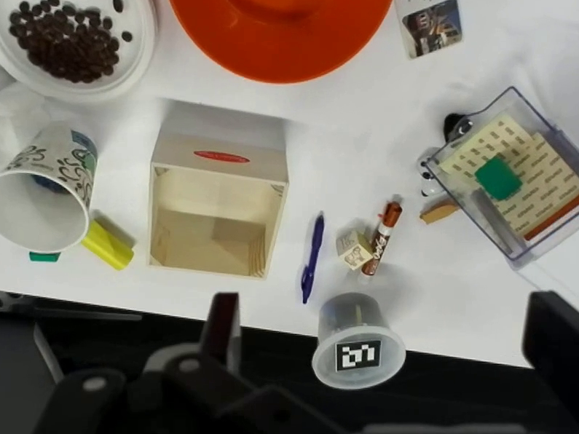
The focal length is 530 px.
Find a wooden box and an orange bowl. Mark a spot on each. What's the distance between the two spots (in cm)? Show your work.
Wooden box: pixel (218, 173), depth ≈ 50.3 cm
Orange bowl: pixel (280, 24), depth ≈ 45.9 cm
Offset across the image ≈ 13.6 cm
Depth offset = 50.3 - 45.9 = 4.4 cm
Distance = sqrt(offset across the image^2 + depth offset^2) = sqrt(13.6^2 + 4.4^2) = 14.3 cm
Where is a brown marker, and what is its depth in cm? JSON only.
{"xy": [393, 210], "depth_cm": 58.9}
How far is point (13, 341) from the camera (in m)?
1.079
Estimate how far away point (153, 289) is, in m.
0.682
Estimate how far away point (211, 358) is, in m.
0.119
